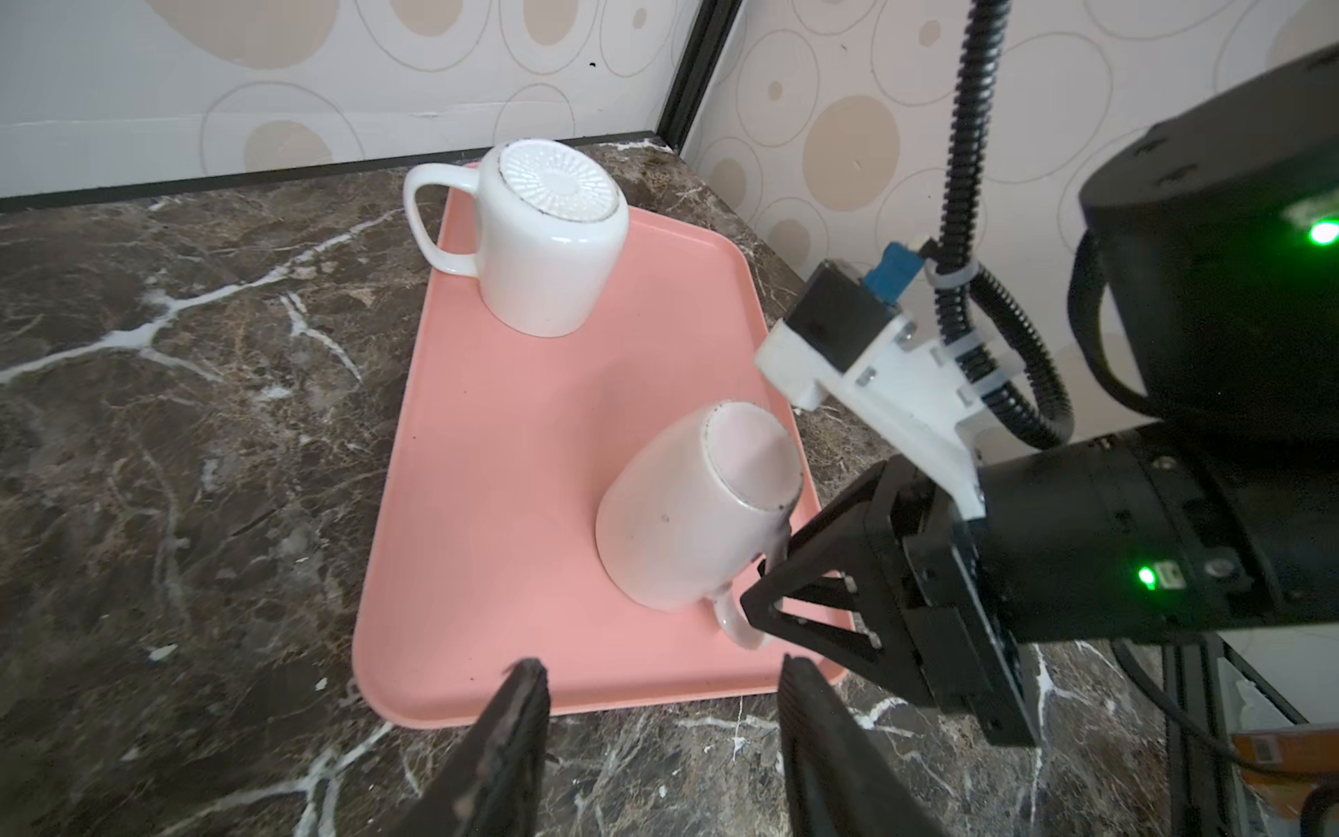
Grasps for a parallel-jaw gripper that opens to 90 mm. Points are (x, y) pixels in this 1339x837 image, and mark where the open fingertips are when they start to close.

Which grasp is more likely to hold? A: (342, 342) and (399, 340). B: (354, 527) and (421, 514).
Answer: B

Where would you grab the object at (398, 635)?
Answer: [[356, 492], [430, 481]]

